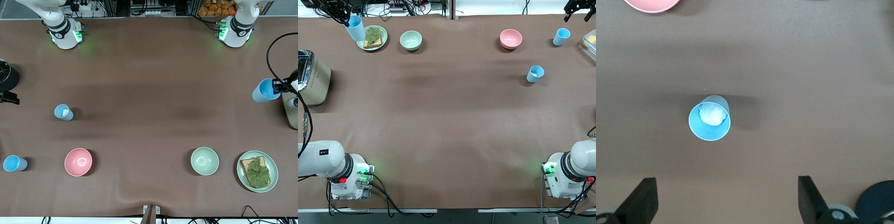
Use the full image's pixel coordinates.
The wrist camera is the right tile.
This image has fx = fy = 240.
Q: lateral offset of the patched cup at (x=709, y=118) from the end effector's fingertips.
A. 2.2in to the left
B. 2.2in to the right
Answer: A.
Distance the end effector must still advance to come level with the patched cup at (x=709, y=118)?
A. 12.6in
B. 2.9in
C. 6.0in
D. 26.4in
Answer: A.
